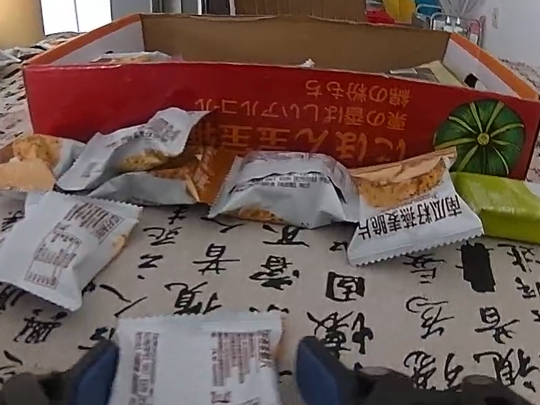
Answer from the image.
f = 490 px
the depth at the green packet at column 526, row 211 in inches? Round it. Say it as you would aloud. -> eight inches
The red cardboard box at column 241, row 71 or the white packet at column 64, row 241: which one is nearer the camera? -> the white packet
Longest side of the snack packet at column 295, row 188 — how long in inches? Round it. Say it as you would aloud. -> three inches
